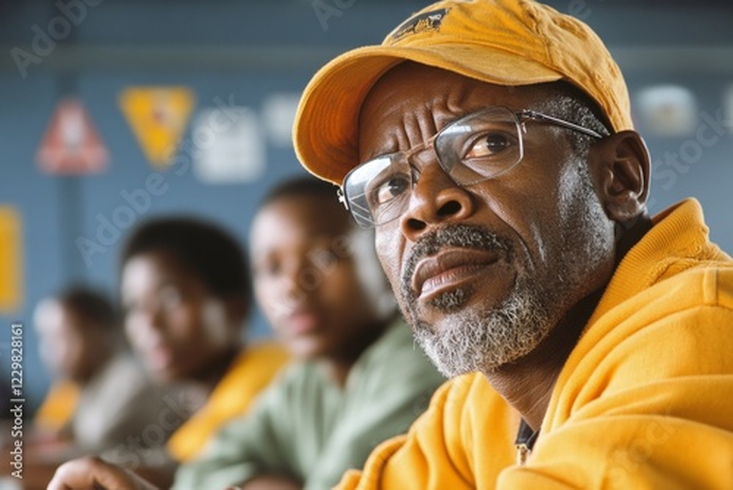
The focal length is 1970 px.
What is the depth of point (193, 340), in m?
1.81
